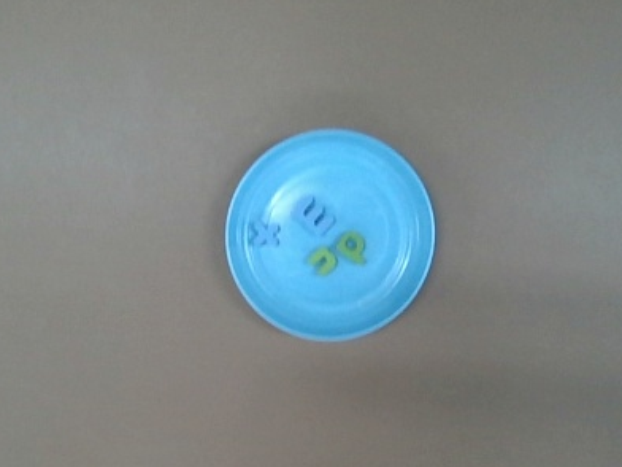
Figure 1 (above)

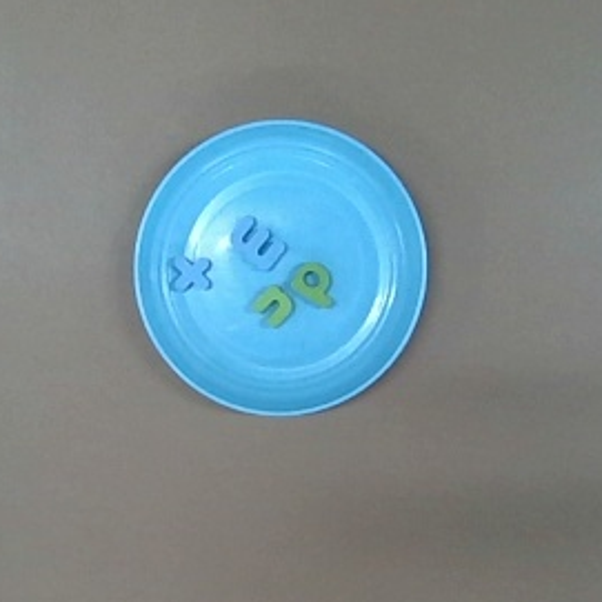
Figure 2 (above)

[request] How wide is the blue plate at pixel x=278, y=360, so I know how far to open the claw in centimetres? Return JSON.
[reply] {"estimate_cm": 20.0}
